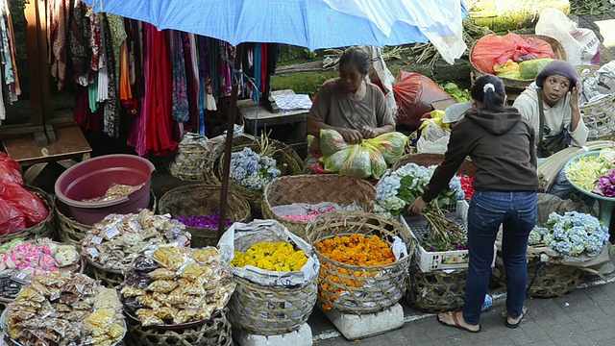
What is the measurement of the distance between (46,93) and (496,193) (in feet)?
11.6

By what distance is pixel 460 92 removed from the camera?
8.00 meters

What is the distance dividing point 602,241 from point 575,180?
65 centimetres

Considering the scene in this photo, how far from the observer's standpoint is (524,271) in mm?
4840

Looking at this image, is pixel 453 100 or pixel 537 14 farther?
pixel 537 14

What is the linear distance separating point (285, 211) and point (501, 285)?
5.54 feet

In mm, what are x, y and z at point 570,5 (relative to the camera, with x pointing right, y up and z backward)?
(3342, 2132, -9500)

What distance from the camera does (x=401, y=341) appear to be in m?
4.91

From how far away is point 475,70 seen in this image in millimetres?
7699

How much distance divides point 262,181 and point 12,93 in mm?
1986

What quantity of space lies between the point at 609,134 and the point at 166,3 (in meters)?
4.34

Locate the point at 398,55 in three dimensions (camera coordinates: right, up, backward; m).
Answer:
(1.02, 1.32, -8.38)

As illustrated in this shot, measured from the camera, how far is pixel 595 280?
5652mm

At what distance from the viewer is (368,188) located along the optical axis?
5680mm

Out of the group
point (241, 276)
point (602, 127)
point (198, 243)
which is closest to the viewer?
point (241, 276)

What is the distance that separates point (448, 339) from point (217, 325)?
1.62 meters

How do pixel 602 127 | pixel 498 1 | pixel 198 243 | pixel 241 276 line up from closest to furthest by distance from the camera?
pixel 241 276 < pixel 198 243 < pixel 602 127 < pixel 498 1

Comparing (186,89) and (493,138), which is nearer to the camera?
(493,138)

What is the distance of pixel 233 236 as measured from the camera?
4.79 m

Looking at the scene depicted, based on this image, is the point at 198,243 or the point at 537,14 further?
the point at 537,14

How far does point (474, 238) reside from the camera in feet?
15.3

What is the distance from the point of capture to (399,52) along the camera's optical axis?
8.48 metres

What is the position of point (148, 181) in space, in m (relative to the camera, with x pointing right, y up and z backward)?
(-1.12, -0.06, -5.24)
